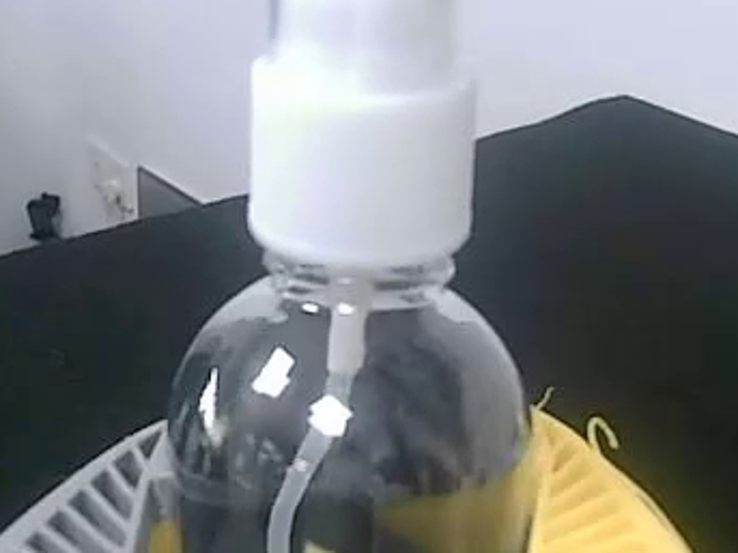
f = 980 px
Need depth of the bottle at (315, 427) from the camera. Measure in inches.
3.9 in
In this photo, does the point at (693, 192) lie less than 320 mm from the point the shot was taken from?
no
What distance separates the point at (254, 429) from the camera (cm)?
10.1 cm
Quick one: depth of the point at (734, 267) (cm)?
56.3 cm
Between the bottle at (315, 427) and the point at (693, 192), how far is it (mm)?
620 mm
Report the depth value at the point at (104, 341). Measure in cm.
45.7 cm
